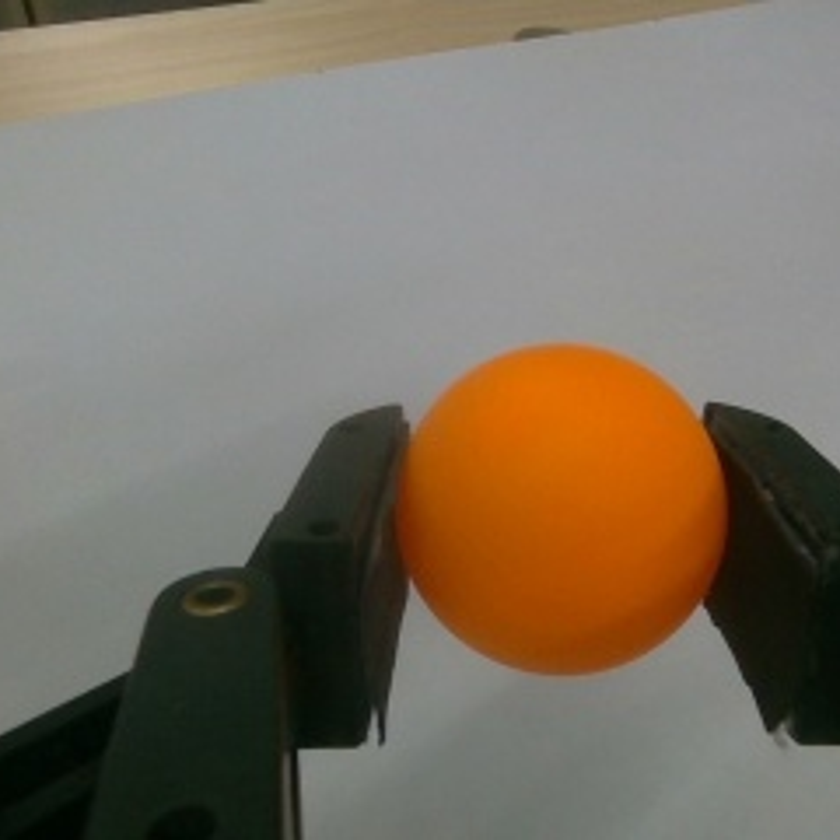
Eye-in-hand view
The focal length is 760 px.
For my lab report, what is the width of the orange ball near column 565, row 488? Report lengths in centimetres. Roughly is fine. 3 centimetres
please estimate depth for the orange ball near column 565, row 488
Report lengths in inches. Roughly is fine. 3 inches
